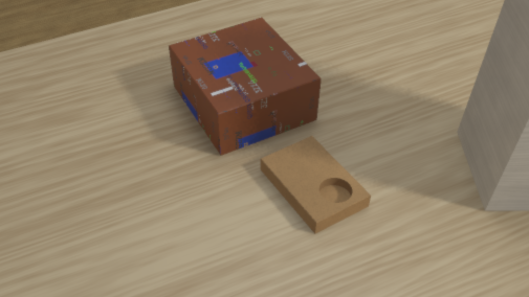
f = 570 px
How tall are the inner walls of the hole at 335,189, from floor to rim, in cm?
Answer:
approx. 1 centimetre
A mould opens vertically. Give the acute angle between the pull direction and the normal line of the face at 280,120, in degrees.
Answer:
approx. 90 deg
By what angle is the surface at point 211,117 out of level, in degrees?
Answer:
approx. 90 deg
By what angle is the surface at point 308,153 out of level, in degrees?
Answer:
approx. 0 deg
